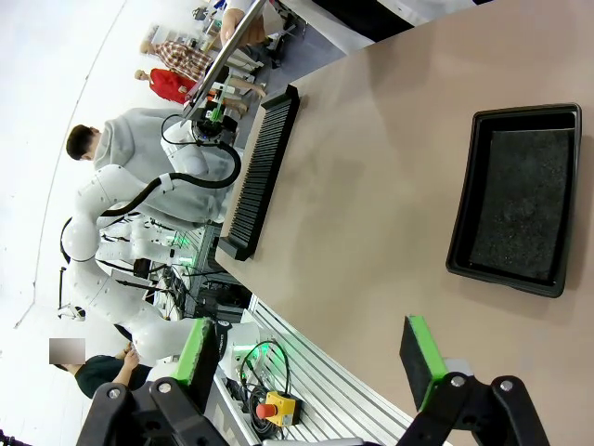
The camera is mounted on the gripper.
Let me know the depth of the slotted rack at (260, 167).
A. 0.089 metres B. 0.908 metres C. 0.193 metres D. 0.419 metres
B
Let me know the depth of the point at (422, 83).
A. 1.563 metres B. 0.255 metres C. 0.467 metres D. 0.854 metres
C
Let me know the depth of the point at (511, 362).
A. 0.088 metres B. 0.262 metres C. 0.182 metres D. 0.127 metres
B
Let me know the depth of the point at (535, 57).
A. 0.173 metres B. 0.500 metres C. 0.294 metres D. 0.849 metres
C
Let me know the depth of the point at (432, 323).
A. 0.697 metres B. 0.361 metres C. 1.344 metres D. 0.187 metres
B
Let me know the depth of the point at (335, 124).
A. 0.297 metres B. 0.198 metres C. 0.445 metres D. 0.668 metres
D
